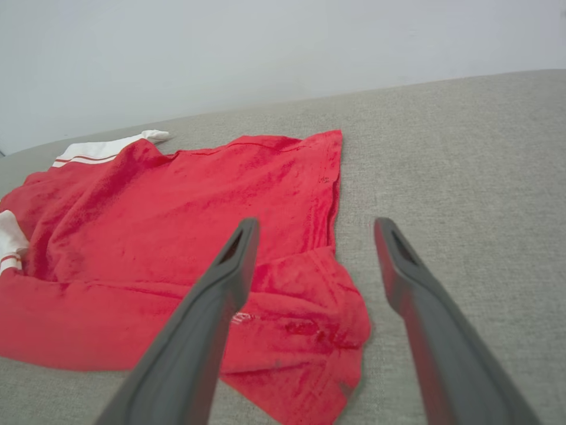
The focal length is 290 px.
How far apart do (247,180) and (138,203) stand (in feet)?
0.380

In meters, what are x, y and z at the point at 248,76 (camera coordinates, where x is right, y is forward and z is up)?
(-0.070, 0.590, 0.277)

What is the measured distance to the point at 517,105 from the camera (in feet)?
0.902

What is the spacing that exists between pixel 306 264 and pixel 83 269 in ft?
0.636

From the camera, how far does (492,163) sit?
223 mm

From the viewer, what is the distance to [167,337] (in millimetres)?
65

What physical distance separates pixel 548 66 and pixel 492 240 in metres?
0.532

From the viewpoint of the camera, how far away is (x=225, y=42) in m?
0.551

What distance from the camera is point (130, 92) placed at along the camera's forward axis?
0.670 meters

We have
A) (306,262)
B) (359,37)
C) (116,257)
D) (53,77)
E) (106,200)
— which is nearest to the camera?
(306,262)

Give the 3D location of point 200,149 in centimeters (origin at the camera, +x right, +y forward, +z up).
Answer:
(-9.6, 34.6, 7.4)

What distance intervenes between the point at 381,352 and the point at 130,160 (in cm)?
31.7

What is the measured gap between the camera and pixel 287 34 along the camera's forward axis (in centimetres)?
52.0

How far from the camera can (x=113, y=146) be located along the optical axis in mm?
409

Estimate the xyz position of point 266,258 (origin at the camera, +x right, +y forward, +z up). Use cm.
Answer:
(-1.2, 21.0, -3.3)

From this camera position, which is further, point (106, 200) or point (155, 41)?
point (155, 41)

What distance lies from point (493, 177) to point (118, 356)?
0.298m

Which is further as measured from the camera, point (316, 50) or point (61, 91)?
point (61, 91)

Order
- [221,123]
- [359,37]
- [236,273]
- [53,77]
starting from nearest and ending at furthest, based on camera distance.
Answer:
[236,273] → [221,123] → [359,37] → [53,77]

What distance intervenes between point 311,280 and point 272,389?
0.065m

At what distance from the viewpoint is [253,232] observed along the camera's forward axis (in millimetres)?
101

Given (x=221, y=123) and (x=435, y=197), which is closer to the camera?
(x=435, y=197)

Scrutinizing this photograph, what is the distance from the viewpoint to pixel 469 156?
0.235m
